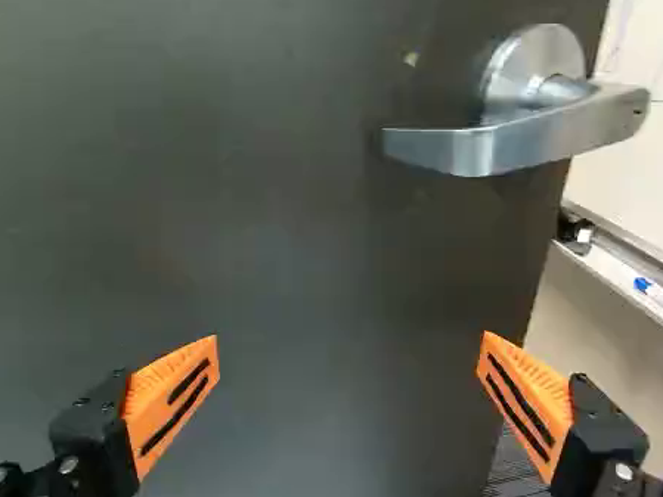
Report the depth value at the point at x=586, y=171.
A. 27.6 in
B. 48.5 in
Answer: A
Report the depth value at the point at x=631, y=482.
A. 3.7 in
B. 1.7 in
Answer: A
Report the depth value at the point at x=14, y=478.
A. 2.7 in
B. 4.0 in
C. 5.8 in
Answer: B
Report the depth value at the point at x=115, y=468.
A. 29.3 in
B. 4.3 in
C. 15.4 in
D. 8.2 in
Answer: B
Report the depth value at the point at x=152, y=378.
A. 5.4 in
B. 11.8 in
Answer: A
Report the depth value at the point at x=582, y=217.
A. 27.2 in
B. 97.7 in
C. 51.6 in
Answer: A
